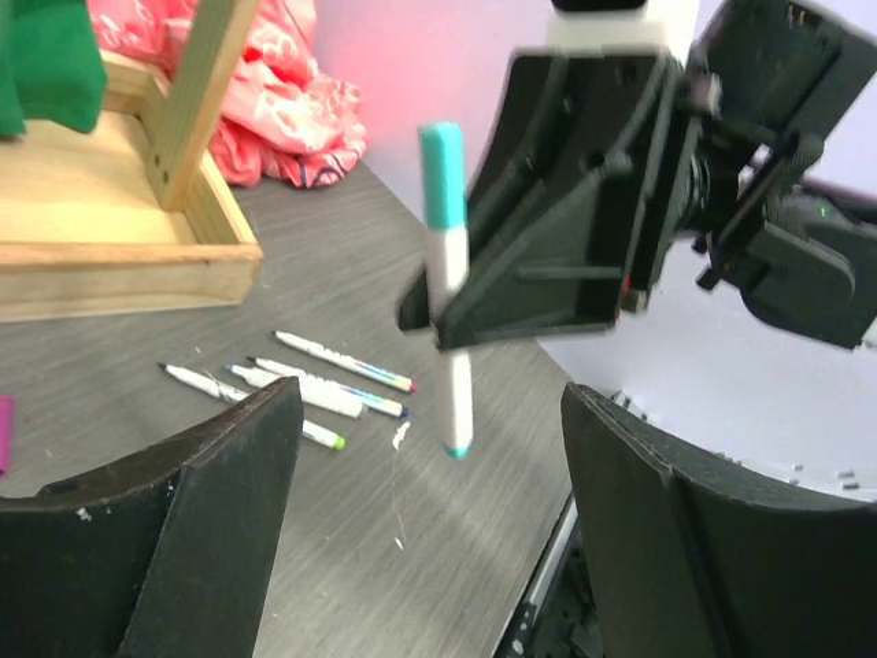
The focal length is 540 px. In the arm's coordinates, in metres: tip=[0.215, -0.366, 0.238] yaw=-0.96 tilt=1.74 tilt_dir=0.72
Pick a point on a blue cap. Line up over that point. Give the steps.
Blue cap: at (443, 161)
Where the gripper would land: (185, 648)
Error right in the image ≈ -0.025 m (measured parallel to the ground, though from here the point appears right of the landing spot)
Error up in the image ≈ 0.044 m
Image right, in the arm's axes = (cos(yaw), sin(yaw)) = (cos(-0.96), sin(-0.96)) = (0.574, -0.819)
Image up, in the arm's axes = (-sin(yaw), cos(yaw)) = (0.819, 0.574)
Move = error right * image right + error up * image up = -0.025 * (0.574, -0.819) + 0.044 * (0.819, 0.574) = (0.022, 0.046) m
New position = tip + move = (0.215, -0.366) + (0.022, 0.046) = (0.237, -0.320) m
Distance to move = sqrt(0.022^2 + 0.046^2) = 0.051 m
Lined up before the move (within 0.02 m)? 0.051 >= 0.02, so no
